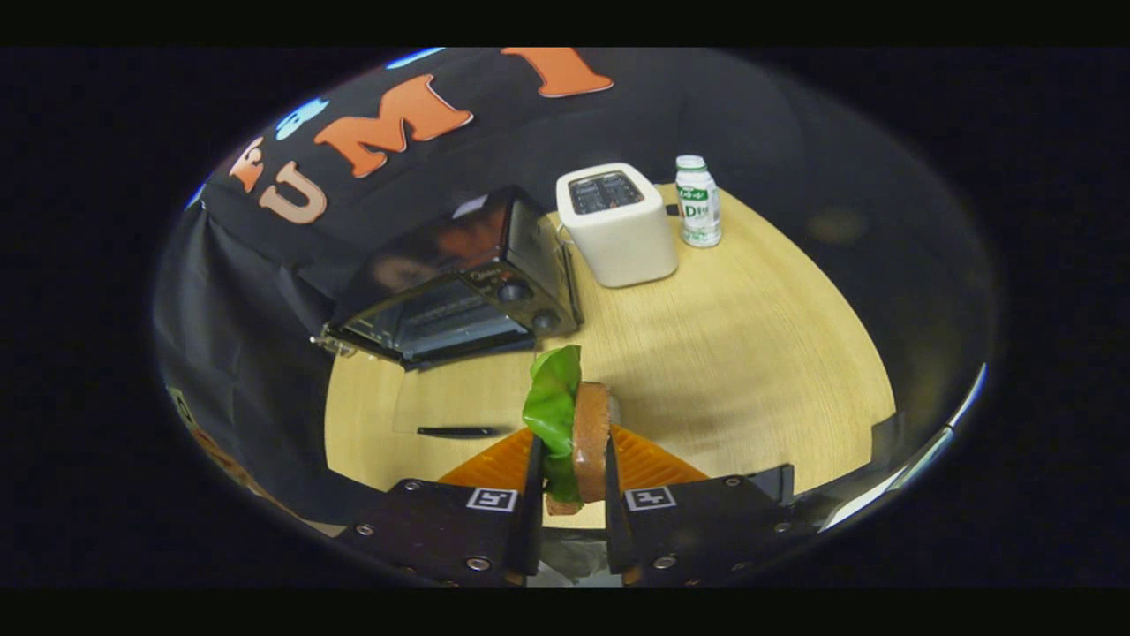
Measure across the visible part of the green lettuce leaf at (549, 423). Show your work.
True span ≈ 2.0 cm
Edges: (525, 423), (572, 423)
Span in the image = 572 − 525 = 47 px
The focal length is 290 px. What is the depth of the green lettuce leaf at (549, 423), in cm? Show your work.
Distance from the camera = focal length × true span / span in the image = 290 × 2.0 / 47 = 12.3 cm
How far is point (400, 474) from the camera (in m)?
0.38
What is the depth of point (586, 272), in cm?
45.8
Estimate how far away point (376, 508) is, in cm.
4.7
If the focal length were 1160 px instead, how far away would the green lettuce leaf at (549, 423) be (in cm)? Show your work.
Distance from the camera = focal length × true span / span in the image = 1160 × 2.0 / 47 = 49.4 cm
